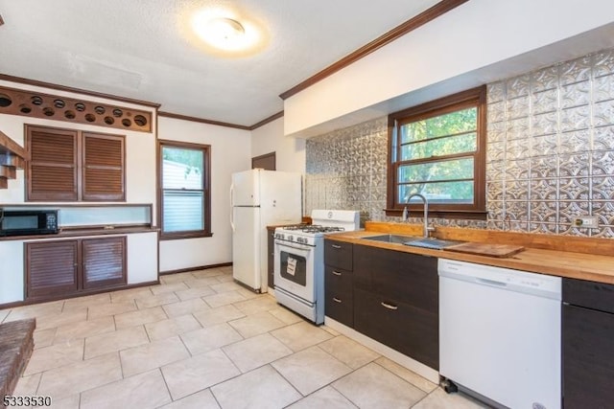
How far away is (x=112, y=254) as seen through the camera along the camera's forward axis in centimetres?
386

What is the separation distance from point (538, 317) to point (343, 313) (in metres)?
1.49

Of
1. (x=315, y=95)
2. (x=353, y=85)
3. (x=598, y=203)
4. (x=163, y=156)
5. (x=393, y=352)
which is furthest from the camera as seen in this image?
(x=163, y=156)

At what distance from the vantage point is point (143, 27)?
7.84 feet

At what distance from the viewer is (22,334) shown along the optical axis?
1213mm

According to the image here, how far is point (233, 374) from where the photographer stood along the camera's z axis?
2033 millimetres

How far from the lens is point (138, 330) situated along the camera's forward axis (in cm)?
271

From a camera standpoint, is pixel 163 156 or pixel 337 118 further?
pixel 163 156

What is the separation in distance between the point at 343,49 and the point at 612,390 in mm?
2898

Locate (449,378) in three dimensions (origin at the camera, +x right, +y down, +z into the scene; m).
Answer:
(0.91, 1.12, 1.84)

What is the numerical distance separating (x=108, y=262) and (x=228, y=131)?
9.38 ft

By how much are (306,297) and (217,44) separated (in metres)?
2.56

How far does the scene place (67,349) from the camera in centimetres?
237

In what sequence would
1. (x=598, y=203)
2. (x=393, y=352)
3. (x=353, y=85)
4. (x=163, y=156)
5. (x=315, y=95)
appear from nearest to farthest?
(x=598, y=203) → (x=393, y=352) → (x=353, y=85) → (x=315, y=95) → (x=163, y=156)

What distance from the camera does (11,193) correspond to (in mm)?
3391

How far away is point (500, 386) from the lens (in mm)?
1611

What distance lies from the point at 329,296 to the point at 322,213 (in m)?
1.11

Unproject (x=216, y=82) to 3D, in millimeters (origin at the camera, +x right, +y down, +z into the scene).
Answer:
(-1109, -1491, 3508)

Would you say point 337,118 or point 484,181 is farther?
point 337,118

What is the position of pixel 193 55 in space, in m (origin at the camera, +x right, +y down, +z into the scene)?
(-1.12, -1.48, 2.84)

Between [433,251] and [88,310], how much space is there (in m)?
3.62

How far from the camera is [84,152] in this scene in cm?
383

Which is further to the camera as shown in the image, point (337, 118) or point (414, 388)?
point (337, 118)
